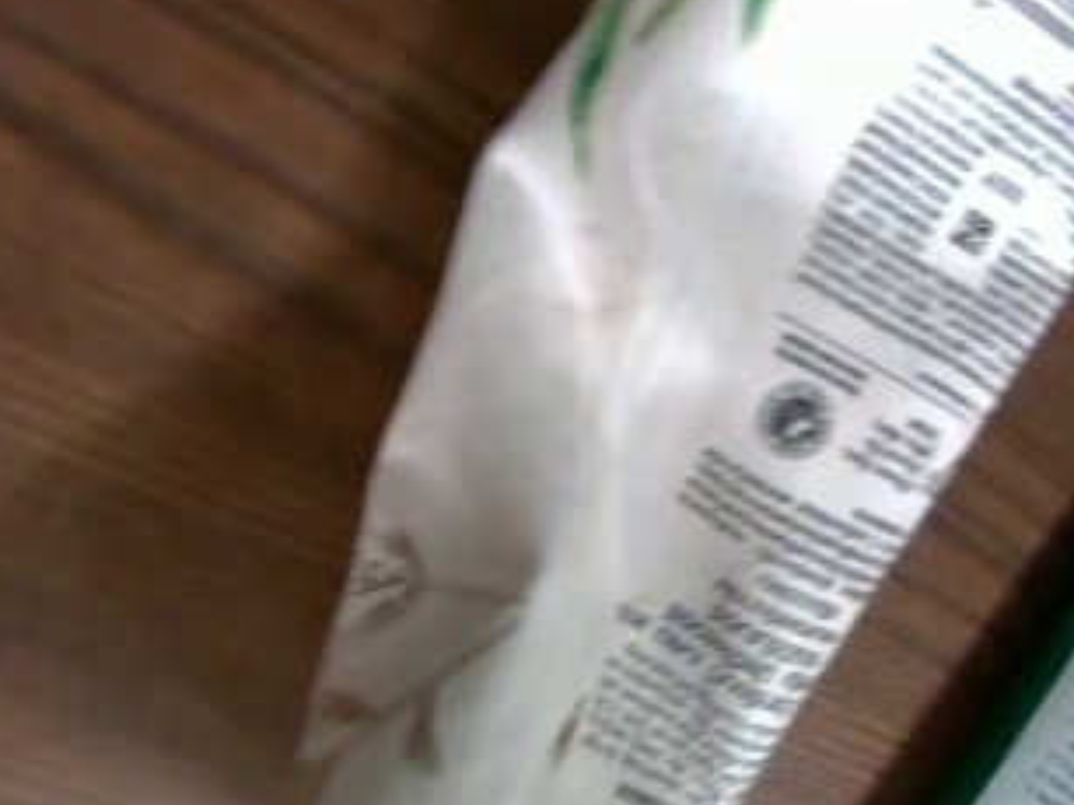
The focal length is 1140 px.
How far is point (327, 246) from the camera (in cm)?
13.1
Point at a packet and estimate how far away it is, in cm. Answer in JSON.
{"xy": [809, 159], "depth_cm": 11.3}
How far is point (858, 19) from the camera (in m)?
0.109
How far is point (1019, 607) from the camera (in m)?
0.197
